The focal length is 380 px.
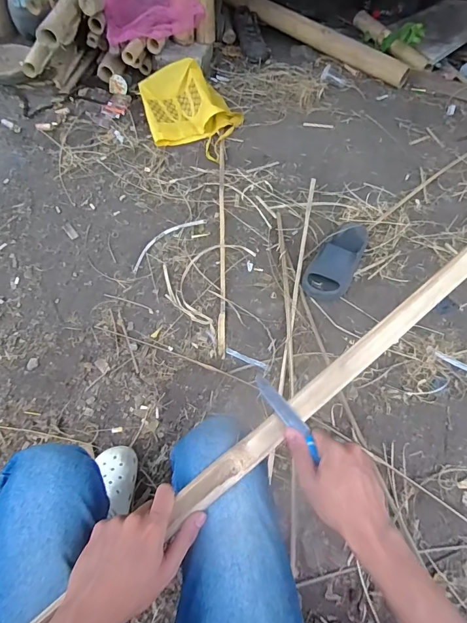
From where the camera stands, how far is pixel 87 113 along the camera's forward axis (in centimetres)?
142.8

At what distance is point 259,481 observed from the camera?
43.5 cm

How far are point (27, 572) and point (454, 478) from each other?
0.86m

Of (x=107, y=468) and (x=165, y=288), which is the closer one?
(x=107, y=468)

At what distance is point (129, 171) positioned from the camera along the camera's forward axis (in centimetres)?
129.2

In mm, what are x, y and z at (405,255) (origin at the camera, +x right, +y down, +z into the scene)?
(514, -167, 1125)

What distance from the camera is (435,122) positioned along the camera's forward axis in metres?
1.40

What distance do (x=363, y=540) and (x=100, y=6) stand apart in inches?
69.53

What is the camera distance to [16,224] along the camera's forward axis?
1160 millimetres

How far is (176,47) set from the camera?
1493 millimetres

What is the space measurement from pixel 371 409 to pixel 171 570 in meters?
0.69

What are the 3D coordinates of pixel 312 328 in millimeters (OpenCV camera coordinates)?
(215, 47, 1015)

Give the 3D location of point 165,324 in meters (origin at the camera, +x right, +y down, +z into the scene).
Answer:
(-0.184, 0.035, 1.021)

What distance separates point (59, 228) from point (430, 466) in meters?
1.21

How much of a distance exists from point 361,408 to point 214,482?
61.3 centimetres

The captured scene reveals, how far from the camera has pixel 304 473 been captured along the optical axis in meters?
0.40

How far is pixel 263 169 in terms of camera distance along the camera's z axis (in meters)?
1.31

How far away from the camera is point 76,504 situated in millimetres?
405

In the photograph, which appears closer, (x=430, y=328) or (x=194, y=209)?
(x=430, y=328)

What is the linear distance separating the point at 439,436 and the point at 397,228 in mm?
615

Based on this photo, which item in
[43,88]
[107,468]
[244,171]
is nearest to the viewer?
[107,468]

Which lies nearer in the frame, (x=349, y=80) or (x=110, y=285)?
(x=110, y=285)

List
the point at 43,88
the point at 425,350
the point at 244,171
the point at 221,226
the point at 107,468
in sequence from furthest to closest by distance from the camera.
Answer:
the point at 43,88
the point at 244,171
the point at 221,226
the point at 425,350
the point at 107,468
